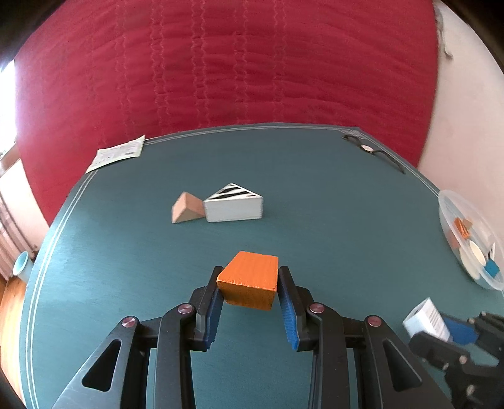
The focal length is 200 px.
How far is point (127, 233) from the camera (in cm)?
19.4
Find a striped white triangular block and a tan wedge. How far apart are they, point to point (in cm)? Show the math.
Striped white triangular block: at (235, 208), depth: about 19.8 cm
Tan wedge: at (186, 211), depth: about 20.0 cm
Difference in the image plane: about 5.3 cm
Depth difference = 20.0 - 19.8 = 0.2 cm
Total distance = sqrt(difference in the image plane^2 + depth difference^2) = sqrt(5.3^2 + 0.2^2) = 5.3 cm
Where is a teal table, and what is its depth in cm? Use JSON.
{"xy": [315, 195], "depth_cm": 24.8}
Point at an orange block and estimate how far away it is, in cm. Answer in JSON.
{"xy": [249, 278], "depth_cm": 9.4}
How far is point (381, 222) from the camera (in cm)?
21.2
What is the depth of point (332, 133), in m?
0.442
